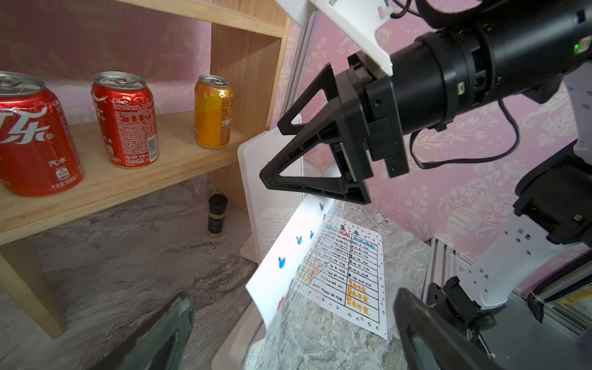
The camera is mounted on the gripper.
To line up with the orange can seen at (214, 95), the gripper should sidestep left.
The small black-lidded jar, when compared with the red cola can seen at (120, 93) in the photo, sits on the right.
the depth move for the small black-lidded jar to reach the red cola can seen at (120, 93), relative to the camera, is closer
Sliding the orange can seen at (214, 95) over to the small black-lidded jar would move it in the image in this vertical direction: down.
The answer for where the red cola can seen at (120, 93) is vertically in the image relative to the small black-lidded jar is up.
